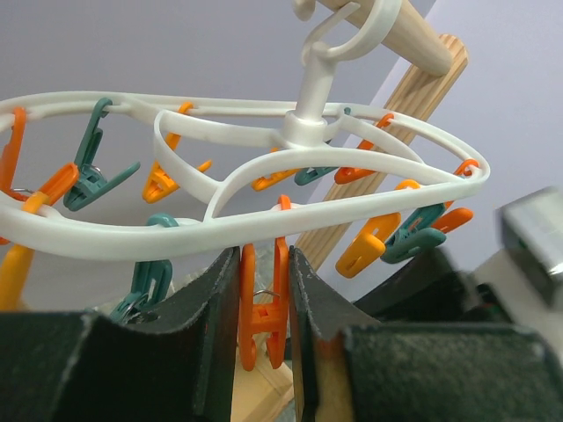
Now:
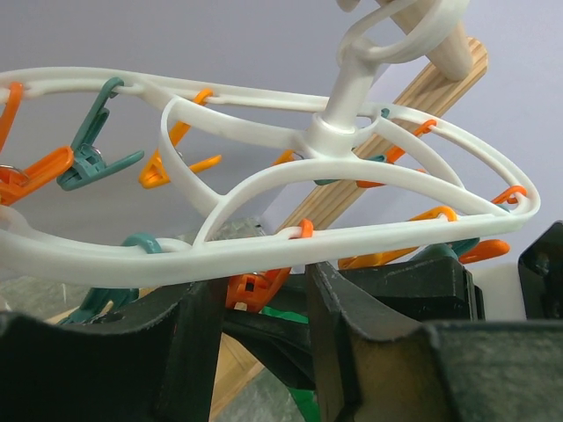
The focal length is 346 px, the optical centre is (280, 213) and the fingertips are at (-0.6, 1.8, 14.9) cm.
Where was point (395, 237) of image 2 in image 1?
[365, 206]
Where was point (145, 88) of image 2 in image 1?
[132, 105]
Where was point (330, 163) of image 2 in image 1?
[307, 151]
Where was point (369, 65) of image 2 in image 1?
[329, 64]
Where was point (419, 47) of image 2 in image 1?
[367, 42]
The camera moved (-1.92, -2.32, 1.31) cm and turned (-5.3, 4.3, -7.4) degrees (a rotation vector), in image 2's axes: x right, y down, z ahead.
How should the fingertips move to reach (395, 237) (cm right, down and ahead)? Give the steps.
Same point in image 1: (365, 206)
Lens distortion: small
Without the rotation = (365, 206) rotated by (5.3, -4.3, 7.4) degrees = (341, 184)
Parallax in x = 341 - 395 = -54 px
Pixels from centre = 341 - 280 = 61 px
Depth = (focal length * move right - pixels from centre * move ahead) / parallax = (346 * (-1.92) - 61 * 1.31) / (-54) = (-664.32 - 79.91) / (-54) = -744.23 / (-54) = 13.8 cm
Right of the camera = (x - centre x) * depth / focal length = (395 - 280) * 13.8 / 346 = 4.6 cm
Down from the camera = (y - centre y) * depth / focal length = (237 - 213) * 13.8 / 346 = 1.0 cm
From the fingertips = (right, down, depth) - fingertips = (4.6, 1.0, 13.8) - (-0.6, 1.8, 14.9) = (5.2, -0.8, -1.1) cm
Is that point where the fingertips would close? no
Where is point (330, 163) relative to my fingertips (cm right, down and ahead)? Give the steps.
Same point in image 1: (307, 151)
Lens distortion: small
Without the rotation = (307, 151) rotated by (5.3, -4.3, 7.4) degrees = (291, 120)
Parallax in y = 120 - 163 = -43 px
Pixels from centre = 120 - 213 = -93 px
Depth = (focal length * move down - pixels from centre * move ahead) / parallax = (346 * (-2.32) - (-93) * 1.31) / (-43) = (-802.72 - (-121.83)) / (-43) = -680.89 / (-43) = 15.8 cm
Right of the camera = (x - centre x) * depth / focal length = (330 - 280) * 15.8 / 346 = 2.3 cm
Down from the camera = (y - centre y) * depth / focal length = (163 - 213) * 15.8 / 346 = -2.3 cm
From the fingertips = (right, down, depth) - fingertips = (2.3, -2.3, 15.8) - (-0.6, 1.8, 14.9) = (2.9, -4.1, 0.9) cm
Is that point where the fingertips would close? no
